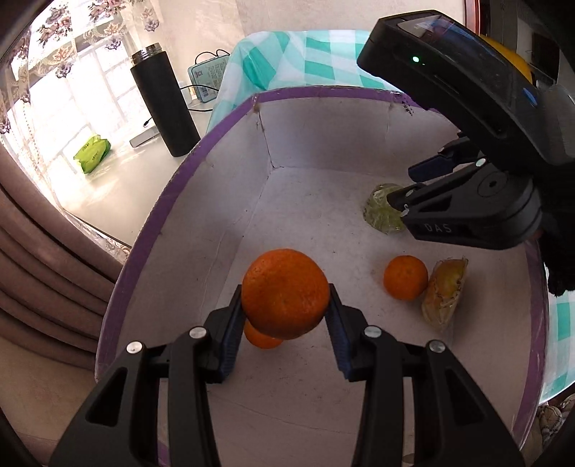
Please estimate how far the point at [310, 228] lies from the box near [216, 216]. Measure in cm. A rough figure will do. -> ~10 cm
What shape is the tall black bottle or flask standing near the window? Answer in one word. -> Cylindrical
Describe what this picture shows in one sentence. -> A black gripper holds an orange fruit over a pale, purple-rimmed container with more orange fruits and some small packets inside, while another black robotic device reaches in from the right.
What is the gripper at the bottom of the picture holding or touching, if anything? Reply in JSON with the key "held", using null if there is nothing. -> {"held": "orange fruit"}
